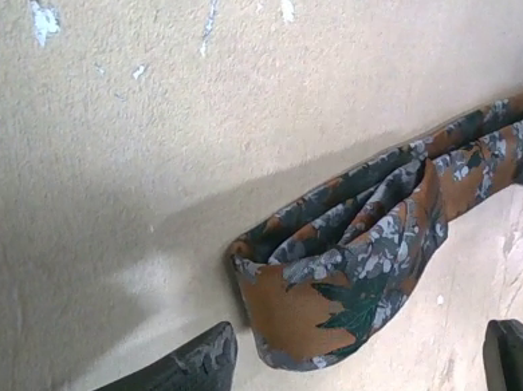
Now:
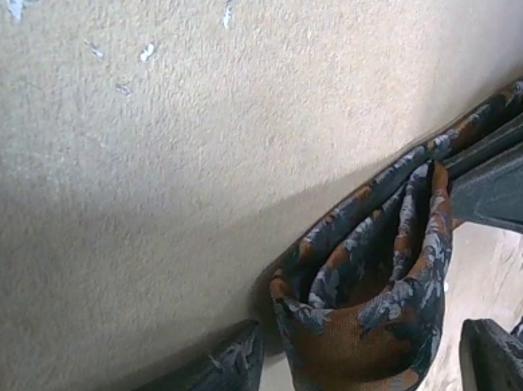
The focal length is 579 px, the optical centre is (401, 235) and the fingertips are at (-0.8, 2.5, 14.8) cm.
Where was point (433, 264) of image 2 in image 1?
[376, 240]
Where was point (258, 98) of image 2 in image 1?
[233, 111]
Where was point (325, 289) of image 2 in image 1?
[287, 256]
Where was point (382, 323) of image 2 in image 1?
[308, 281]
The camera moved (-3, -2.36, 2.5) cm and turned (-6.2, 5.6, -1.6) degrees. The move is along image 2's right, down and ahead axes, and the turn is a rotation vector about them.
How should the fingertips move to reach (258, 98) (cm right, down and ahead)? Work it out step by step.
In image 1: (233, 111)
Lens distortion: small
Corrected for the turn = (233, 111) rotated by (6.2, -5.6, 1.6) degrees = (168, 32)
Disparity in x = 168 - 258 = -90 px
Pixels from centre = 168 - 401 = -233 px
Depth = (focal length * move right - pixels from centre * move ahead) / disparity = (579 * (-3) - (-233) * 2.5) / (-90) = (-1737 - (-582.5)) / (-90) = -1154.5 / (-90) = 12.8 cm
Right of the camera = (x - centre x) * depth / focal length = (258 - 401) * 12.8 / 579 = -3.2 cm
Down from the camera = (y - centre y) * depth / focal length = (98 - 235) * 12.8 / 579 = -3.0 cm
Offset = (right, down, depth) - fingertips = (-3.2, -3.0, 12.8) - (-0.8, 2.5, 14.8) = (-2.4, -5.5, -2.0) cm
Between the fingers? no
